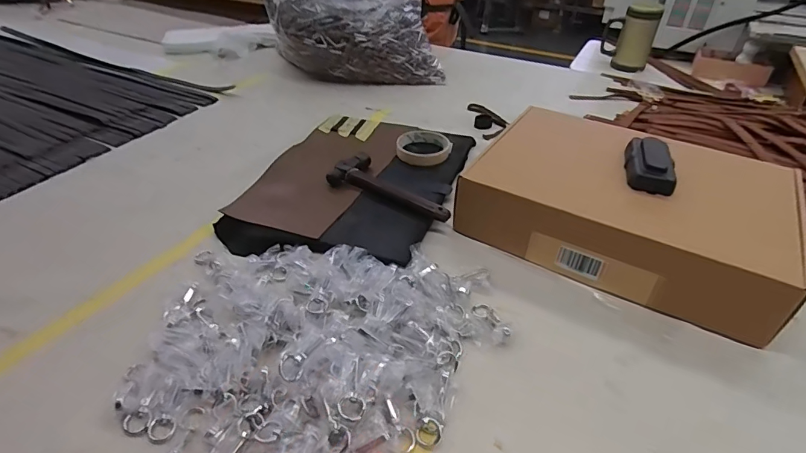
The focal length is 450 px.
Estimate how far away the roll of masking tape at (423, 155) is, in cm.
73.9
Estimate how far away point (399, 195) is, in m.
0.624
